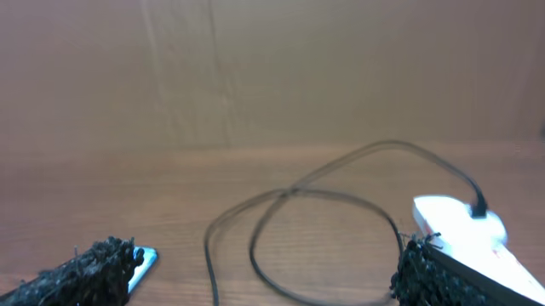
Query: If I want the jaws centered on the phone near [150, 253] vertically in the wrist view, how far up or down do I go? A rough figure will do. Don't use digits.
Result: down: twenty centimetres
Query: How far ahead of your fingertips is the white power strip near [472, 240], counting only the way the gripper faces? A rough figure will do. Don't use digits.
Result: fourteen centimetres
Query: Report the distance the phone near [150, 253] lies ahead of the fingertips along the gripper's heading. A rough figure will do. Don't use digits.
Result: nineteen centimetres
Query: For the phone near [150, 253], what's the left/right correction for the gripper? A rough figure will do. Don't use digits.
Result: left: sixteen centimetres
